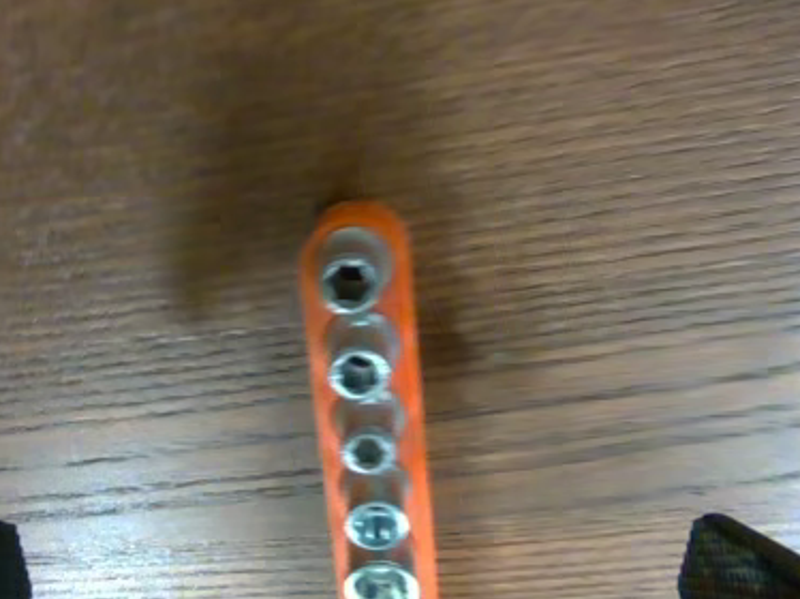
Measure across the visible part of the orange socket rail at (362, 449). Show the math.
True size ~ 1.7 cm
Opposite edges: (319, 453), (424, 444)
Size in pixels = sqrt((424 - 319)**2 + (453 - 444)**2) = 105 px
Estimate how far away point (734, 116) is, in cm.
10.0
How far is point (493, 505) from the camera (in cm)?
12.6
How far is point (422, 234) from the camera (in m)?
0.109
